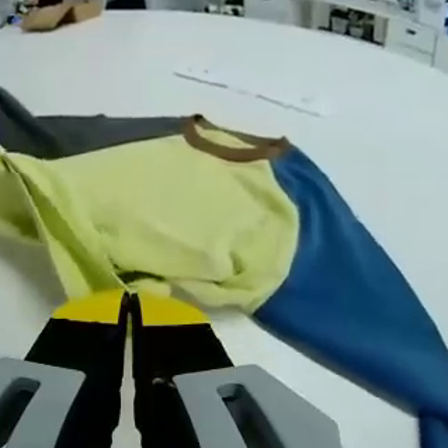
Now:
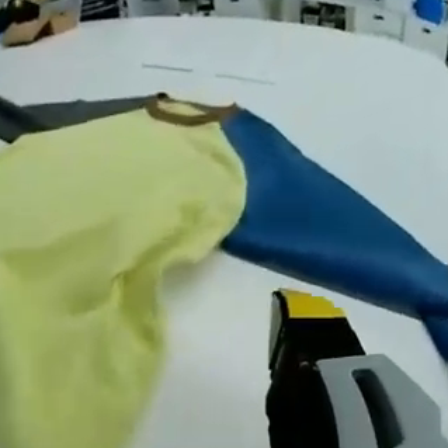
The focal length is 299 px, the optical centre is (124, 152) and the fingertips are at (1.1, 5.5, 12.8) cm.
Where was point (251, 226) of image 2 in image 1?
[290, 295]
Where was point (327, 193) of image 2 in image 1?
[374, 266]
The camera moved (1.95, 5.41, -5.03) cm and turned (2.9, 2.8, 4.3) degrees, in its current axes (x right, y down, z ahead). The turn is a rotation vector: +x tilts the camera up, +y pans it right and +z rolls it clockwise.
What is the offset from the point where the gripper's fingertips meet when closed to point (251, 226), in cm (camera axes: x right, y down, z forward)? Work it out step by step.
Match in image 1: (290, 295)
Lens distortion: too large to triangulate
Depth by eye ≈ 21.8 cm
Right of the camera ≈ 10.1 cm
Down from the camera ≈ 5.9 cm
From the fingertips = (right, down, depth) − fingertips = (10.1, 5.9, 21.8) − (1.1, 5.5, 12.8) = (9.0, 0.4, 9.0) cm
If I closed now, would that point be between the fingertips? no
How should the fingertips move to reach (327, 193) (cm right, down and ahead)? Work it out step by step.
Match in image 1: (374, 266)
Lens distortion: too large to triangulate
Depth by eye ≈ 22.8 cm
Right of the camera ≈ 18.7 cm
Down from the camera ≈ 3.7 cm
From the fingertips = (right, down, depth) − fingertips = (18.7, 3.7, 22.8) − (1.1, 5.5, 12.8) = (17.6, -1.8, 10.0) cm
If I closed now, would that point be between the fingertips? no
